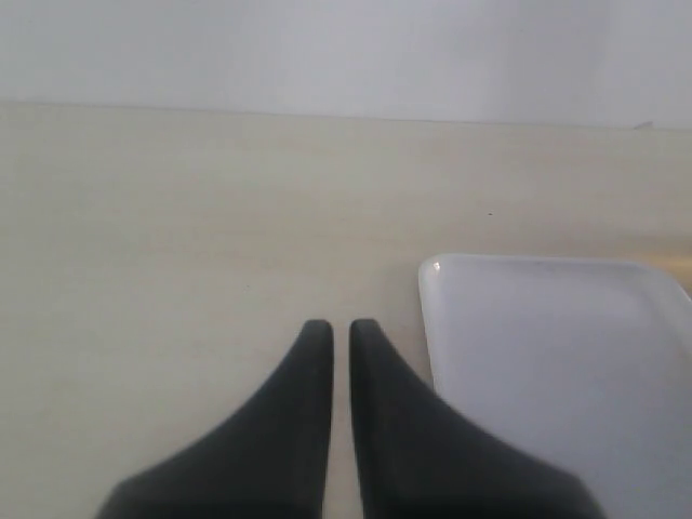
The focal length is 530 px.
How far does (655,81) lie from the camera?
56.6cm

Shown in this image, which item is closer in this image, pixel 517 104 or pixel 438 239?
pixel 438 239

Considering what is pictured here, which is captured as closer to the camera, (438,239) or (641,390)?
(641,390)

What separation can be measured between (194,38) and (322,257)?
0.30 m

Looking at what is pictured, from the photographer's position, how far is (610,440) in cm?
31.1

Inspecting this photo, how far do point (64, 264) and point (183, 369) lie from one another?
5.87 inches

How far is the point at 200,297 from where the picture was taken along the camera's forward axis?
1.267ft

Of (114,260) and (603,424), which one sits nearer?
(603,424)

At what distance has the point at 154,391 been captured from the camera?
0.32 m

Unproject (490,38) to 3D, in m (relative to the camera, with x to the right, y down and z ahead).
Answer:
(0.150, -0.201, 0.546)

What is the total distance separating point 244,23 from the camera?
551 millimetres

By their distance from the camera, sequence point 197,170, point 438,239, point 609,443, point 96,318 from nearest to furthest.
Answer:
point 609,443
point 96,318
point 438,239
point 197,170

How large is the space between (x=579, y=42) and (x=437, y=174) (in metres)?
0.20

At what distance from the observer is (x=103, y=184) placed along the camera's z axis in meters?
0.50

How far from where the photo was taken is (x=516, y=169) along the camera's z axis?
53.1 centimetres

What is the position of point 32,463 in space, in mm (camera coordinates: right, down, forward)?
(-162, 119, 281)

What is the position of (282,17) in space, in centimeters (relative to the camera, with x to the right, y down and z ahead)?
(-6.1, -22.1, 54.4)

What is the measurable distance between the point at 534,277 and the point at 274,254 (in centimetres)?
20.2

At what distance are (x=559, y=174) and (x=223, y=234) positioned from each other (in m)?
0.33

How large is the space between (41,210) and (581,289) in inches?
17.60

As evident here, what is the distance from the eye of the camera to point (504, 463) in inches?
2.70

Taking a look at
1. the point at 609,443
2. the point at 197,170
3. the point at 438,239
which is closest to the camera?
the point at 609,443

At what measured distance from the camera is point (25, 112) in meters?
0.60
